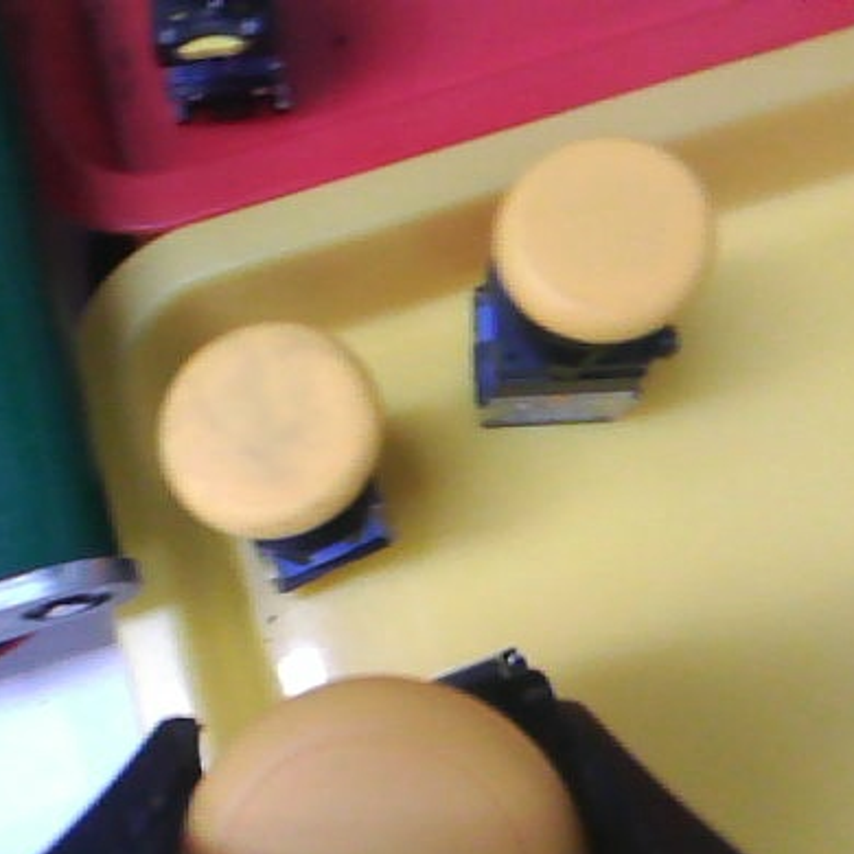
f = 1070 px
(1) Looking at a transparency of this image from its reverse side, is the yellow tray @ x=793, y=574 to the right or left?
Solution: left
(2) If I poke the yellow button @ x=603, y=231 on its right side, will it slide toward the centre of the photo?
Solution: yes
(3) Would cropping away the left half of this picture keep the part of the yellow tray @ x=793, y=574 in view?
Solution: yes
